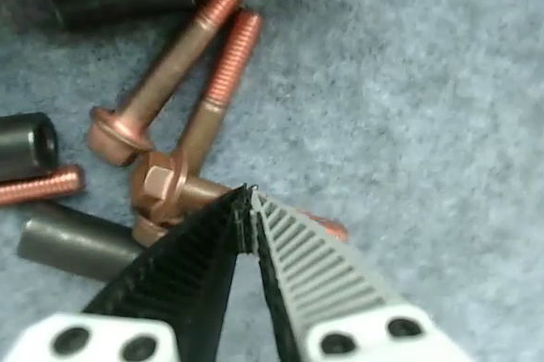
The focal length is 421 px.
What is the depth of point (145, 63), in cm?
12.7
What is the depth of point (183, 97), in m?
0.131
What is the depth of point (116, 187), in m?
0.135
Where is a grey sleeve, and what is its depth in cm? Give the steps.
Position in the image: (70, 240)
Edge pixels: (69, 272), (87, 214)
Span in the image = √((87 - 69)² + (272 - 214)²) = 61 px
Actual span ≈ 1.8 cm
Distance from the camera = focal length × actual span / span in the image = 421 × 1.8 / 61 = 12.4 cm
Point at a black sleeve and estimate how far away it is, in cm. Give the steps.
Position in the image: (9, 148)
Edge pixels: (6, 116), (14, 180)
Span in the image = √((14 - 6)² + (180 - 116)²) = 64 px
Actual span ≈ 1.8 cm
Distance from the camera = focal length × actual span / span in the image = 421 × 1.8 / 64 = 11.8 cm
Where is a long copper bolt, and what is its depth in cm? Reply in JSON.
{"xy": [177, 63], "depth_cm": 12.0}
